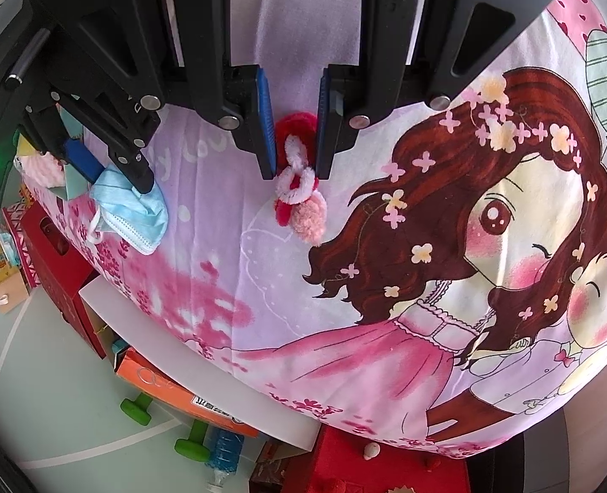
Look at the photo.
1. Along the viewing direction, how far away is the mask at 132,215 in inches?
about 6.4 inches
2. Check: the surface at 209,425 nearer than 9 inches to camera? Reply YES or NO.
NO
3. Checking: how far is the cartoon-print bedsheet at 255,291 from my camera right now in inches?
about 7.3 inches
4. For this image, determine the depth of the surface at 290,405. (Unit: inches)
about 10.6 inches
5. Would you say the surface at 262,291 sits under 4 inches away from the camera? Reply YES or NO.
NO
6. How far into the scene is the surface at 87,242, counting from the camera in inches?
about 10.2 inches
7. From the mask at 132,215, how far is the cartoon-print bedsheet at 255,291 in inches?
about 4.3 inches
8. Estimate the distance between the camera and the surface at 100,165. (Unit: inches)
about 6.3 inches
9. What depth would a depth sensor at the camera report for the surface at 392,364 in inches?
about 7.0 inches
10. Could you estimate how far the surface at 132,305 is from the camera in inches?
about 12.0 inches
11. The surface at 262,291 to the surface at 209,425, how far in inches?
about 18.4 inches
